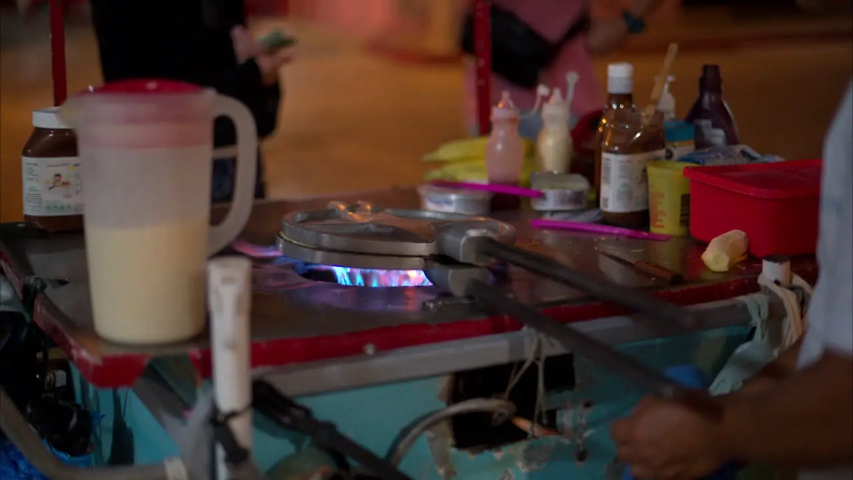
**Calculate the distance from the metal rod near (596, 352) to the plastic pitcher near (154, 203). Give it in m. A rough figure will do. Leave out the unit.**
0.4

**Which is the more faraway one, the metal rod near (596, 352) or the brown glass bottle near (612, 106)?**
brown glass bottle

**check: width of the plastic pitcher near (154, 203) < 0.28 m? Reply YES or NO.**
YES

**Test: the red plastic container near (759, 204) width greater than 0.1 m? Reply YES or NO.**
YES

